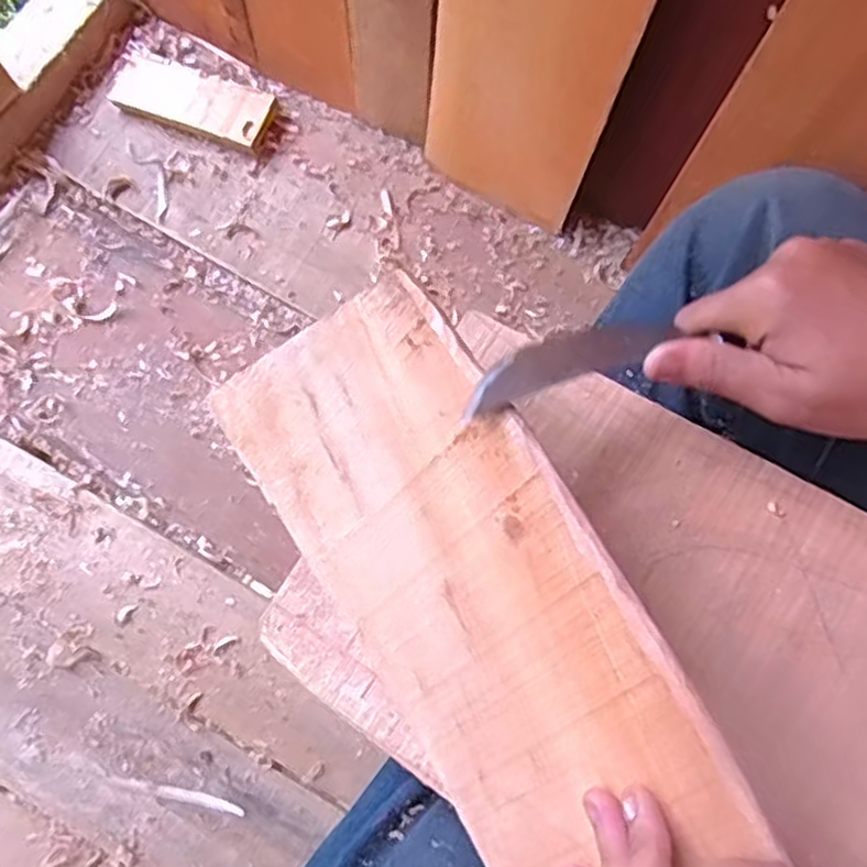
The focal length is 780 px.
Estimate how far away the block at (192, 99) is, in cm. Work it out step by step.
Edge pixels: (115, 75), (268, 126)
Actual span ≈ 12.2 cm
Span in the image = √((268 − 115)² + (126 − 75)²) = 161 px
Depth = focal length × actual span ÷ span in the image = 780 × 12.2 ÷ 161 = 59.1 cm
